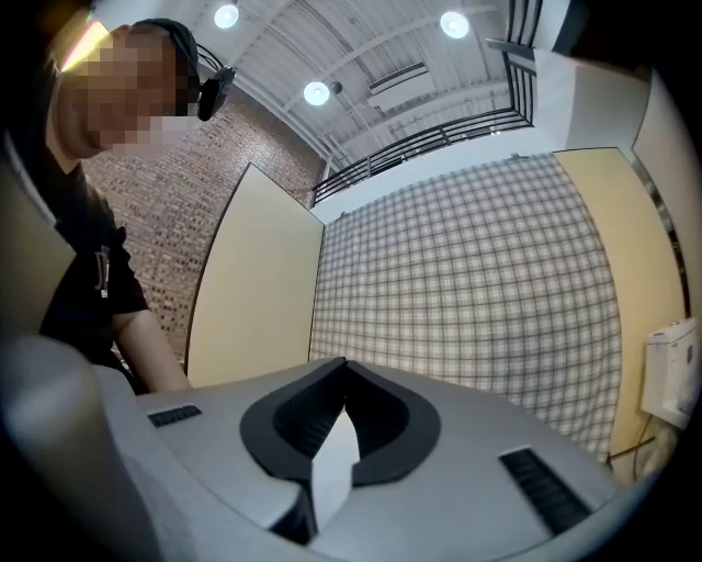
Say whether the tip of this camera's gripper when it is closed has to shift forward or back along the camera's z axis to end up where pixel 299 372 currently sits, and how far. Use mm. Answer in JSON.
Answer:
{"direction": "back", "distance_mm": 21}

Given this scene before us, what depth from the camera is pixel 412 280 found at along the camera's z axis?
88.9 cm

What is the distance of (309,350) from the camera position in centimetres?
125.2

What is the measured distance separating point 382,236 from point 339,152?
433.6cm

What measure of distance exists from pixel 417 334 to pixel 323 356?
71.8 cm

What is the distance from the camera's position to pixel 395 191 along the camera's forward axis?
3.727 ft

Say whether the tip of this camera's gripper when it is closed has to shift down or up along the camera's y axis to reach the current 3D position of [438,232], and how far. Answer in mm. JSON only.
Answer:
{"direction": "up", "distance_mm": 316}

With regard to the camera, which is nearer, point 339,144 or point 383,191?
point 383,191

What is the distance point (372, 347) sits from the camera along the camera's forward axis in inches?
36.35

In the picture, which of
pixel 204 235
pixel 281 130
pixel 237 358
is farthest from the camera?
pixel 281 130

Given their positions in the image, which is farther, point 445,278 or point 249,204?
point 249,204

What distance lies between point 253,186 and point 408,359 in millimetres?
1427

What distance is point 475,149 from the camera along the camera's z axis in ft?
4.798

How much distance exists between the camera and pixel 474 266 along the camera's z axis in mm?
713

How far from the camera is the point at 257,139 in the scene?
2393 millimetres

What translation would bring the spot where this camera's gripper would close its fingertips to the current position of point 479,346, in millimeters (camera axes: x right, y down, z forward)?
(586, 255, 500)

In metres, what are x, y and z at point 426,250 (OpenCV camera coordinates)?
(0.423, -0.155, 0.885)

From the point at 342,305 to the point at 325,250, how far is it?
56.2 cm

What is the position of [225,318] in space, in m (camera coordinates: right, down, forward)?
(-0.692, 0.224, 0.768)

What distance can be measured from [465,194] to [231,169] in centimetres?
313.4

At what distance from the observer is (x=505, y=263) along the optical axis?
624mm

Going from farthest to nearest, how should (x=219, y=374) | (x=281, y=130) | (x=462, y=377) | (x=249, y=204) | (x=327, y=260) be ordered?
(x=281, y=130), (x=327, y=260), (x=249, y=204), (x=219, y=374), (x=462, y=377)

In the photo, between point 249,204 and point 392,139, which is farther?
point 392,139

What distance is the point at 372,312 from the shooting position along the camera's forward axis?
0.992 metres

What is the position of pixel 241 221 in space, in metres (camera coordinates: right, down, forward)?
(-0.672, -0.349, 0.880)

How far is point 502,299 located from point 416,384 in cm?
84.7

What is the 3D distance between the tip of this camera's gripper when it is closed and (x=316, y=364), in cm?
1.8
